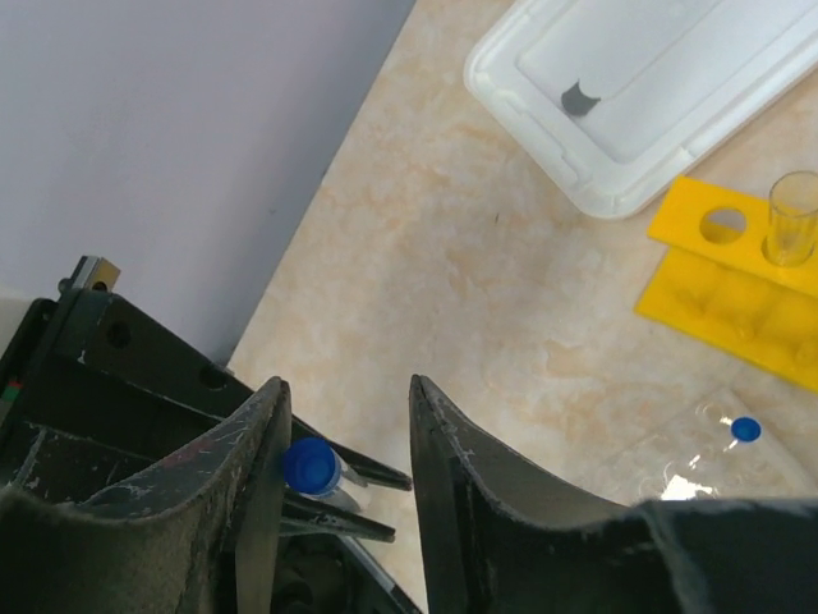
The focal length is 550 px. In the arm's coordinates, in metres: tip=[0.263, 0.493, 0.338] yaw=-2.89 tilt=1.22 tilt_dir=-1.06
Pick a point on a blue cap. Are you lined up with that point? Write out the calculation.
Blue cap: pixel (311, 461)
Where the gripper would land if lowered vertically: (608, 433)
Gap right in the image ≈ -0.006 m
Gap up in the image ≈ -0.019 m
Image right, in the arm's axes = (cos(yaw), sin(yaw)) = (cos(-2.89), sin(-2.89)) = (-0.969, -0.249)
Image up, in the arm's axes = (-sin(yaw), cos(yaw)) = (0.249, -0.969)
Move = gap right · image right + gap up · image up = -0.006 · (-0.969, -0.249) + (-0.019) · (0.249, -0.969) = (0.001, 0.020) m
Goal = tip + move = (0.263, 0.493) + (0.001, 0.020) = (0.264, 0.513) m
Length of the move = √(0.001² + 0.020²) = 0.02002 m
Lined up (within 0.02 m)? 0.02002 ≥ 0.02, so no
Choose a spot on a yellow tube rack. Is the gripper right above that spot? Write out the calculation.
Yellow tube rack: pixel (807, 319)
Where the gripper would land if lowered vertically: (608, 433)
Gap right in the image ≈ 0.126 m
Gap up in the image ≈ 0.063 m
Image right, in the arm's axes = (cos(yaw), sin(yaw)) = (cos(-2.89), sin(-2.89)) = (-0.969, -0.249)
Image up, in the arm's axes = (-sin(yaw), cos(yaw)) = (0.249, -0.969)
Move = gap right · image right + gap up · image up = 0.126 · (-0.969, -0.249) + 0.063 · (0.249, -0.969) = (-0.106, -0.092) m
Goal = tip + move = (0.263, 0.493) + (-0.106, -0.092) = (0.157, 0.401) m
Length of the move = √((-0.106)² + (-0.092)²) = 0.140 m
Lined up (within 0.02 m)? 0.140 ≥ 0.02, so no
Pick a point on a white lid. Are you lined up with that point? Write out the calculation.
White lid: pixel (683, 63)
Where the gripper would land if lowered vertically: (608, 433)
Gap right in the image ≈ 0.086 m
Gap up in the image ≈ 0.266 m
Image right, in the arm's axes = (cos(yaw), sin(yaw)) = (cos(-2.89), sin(-2.89)) = (-0.969, -0.249)
Image up, in the arm's axes = (-sin(yaw), cos(yaw)) = (0.249, -0.969)
Move = gap right · image right + gap up · image up = 0.086 · (-0.969, -0.249) + 0.266 · (0.249, -0.969) = (-0.017, -0.279) m
Goal = tip + move = (0.263, 0.493) + (-0.017, -0.279) = (0.246, 0.214) m
Length of the move = √((-0.017)² + (-0.279)²) = 0.280 m
Lined up (within 0.02 m)? 0.280 ≥ 0.02, so no
